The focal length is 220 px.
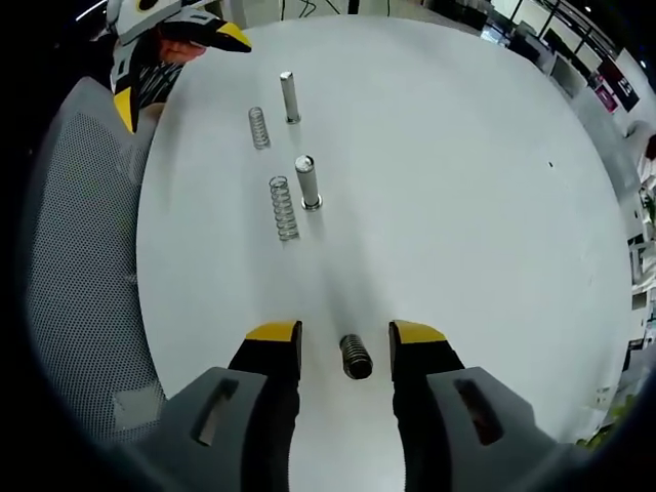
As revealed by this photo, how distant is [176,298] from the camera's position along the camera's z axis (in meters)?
0.148

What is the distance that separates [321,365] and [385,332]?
5.5cm

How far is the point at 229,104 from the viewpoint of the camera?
22.5 centimetres

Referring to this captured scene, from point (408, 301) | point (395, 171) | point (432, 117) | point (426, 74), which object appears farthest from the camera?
point (426, 74)

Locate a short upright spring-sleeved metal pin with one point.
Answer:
[356,357]

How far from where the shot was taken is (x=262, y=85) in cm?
23.9

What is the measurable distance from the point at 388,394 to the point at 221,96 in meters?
0.395

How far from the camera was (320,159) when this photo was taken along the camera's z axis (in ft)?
0.654

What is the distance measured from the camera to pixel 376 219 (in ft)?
0.597

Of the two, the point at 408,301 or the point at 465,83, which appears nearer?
the point at 408,301

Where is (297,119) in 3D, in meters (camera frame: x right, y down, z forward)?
(-0.042, -0.128, 0.211)

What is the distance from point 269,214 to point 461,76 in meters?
0.450

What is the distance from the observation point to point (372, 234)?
0.178m

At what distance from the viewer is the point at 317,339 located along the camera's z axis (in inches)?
5.83

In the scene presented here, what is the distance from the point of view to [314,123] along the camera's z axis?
0.707 ft

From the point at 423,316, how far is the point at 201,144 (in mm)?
290

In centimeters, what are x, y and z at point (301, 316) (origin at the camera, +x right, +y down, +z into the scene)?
(-2.6, 5.9, 15.3)

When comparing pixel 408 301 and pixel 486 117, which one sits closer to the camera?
pixel 408 301
